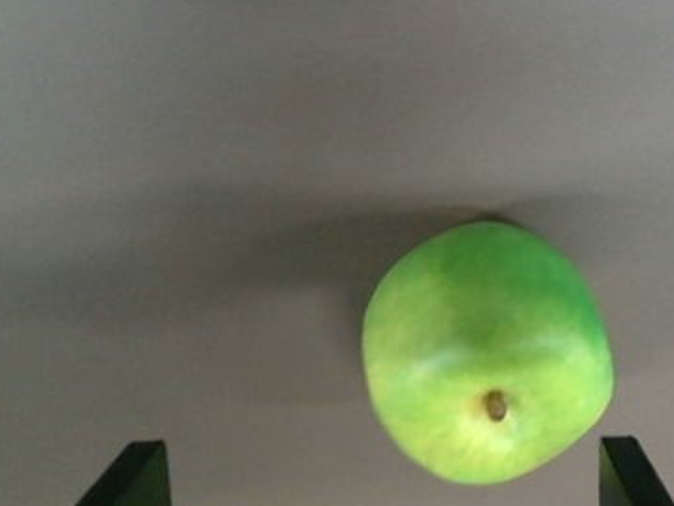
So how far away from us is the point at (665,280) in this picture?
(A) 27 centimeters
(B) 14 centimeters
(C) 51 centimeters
A
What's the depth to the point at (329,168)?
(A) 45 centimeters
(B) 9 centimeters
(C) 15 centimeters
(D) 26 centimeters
D
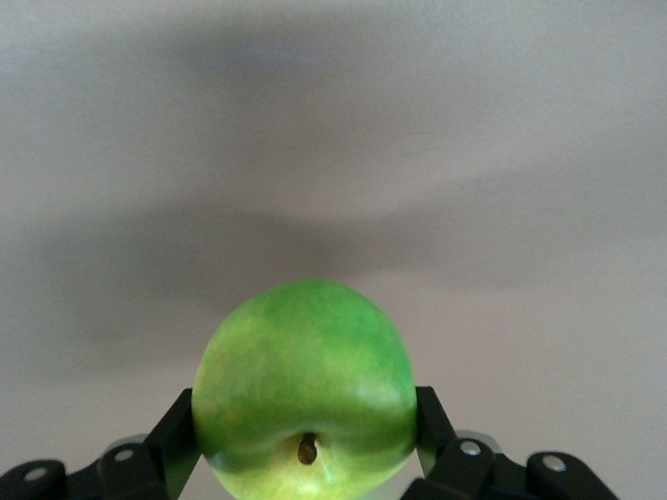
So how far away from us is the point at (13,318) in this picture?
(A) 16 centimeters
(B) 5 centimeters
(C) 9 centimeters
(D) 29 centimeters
D
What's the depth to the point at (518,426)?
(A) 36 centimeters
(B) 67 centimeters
A
